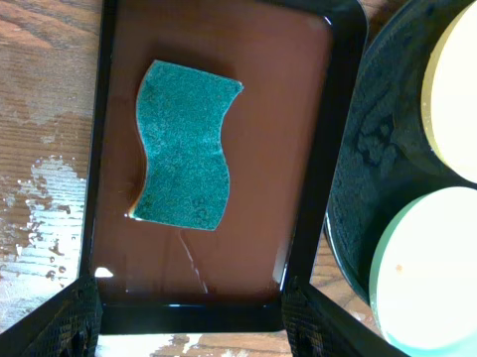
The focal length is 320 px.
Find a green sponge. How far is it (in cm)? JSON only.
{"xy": [186, 95], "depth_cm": 22.6}
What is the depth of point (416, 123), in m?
0.31
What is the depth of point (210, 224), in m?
0.25
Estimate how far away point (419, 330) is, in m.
0.34
